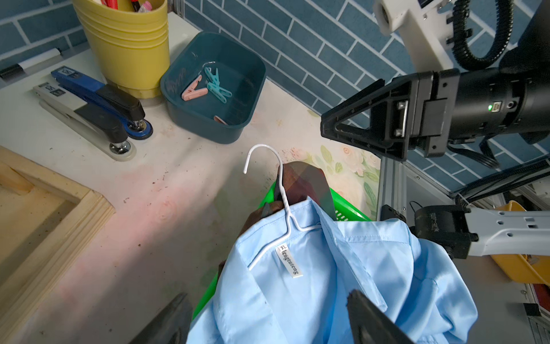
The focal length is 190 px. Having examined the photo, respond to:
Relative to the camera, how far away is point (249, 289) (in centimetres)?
15.8

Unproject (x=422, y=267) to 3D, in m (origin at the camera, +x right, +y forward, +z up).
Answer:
(0.201, 0.251, -0.102)

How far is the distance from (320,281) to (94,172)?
0.349m

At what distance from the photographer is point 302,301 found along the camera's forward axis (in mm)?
192

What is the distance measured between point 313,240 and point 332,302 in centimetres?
6.3

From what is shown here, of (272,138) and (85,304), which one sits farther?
(272,138)

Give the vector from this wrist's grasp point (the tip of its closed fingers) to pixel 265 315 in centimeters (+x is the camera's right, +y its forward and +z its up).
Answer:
(-0.2, 6.2, -4.9)

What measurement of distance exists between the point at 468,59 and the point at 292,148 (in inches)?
12.84

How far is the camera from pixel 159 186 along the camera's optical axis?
1.036 feet

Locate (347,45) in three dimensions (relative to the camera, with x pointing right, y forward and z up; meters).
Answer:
(0.191, 0.471, 0.317)

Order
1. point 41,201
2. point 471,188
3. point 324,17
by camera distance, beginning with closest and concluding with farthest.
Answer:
point 41,201, point 324,17, point 471,188

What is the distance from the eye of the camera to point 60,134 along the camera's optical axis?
0.972 feet

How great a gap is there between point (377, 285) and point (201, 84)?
0.481 metres

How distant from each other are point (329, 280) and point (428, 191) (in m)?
0.601

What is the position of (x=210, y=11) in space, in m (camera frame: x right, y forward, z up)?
(-0.161, 0.537, 0.450)

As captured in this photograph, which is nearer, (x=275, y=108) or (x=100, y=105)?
(x=100, y=105)

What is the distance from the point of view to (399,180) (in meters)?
0.570

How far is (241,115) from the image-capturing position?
444 mm

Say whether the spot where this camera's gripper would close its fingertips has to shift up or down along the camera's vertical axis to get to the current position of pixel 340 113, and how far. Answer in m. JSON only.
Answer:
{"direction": "up", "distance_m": 0.114}

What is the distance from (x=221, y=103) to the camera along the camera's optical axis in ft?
1.443

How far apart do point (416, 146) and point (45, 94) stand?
0.477 m

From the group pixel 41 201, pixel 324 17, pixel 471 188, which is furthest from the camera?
pixel 471 188

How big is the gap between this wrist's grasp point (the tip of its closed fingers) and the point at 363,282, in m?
0.145

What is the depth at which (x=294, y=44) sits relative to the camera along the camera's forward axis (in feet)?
1.682

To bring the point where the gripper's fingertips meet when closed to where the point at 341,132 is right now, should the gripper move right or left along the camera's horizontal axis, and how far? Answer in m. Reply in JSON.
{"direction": "right", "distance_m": 0.072}

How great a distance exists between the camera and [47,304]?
21.8cm

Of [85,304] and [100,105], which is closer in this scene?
[85,304]
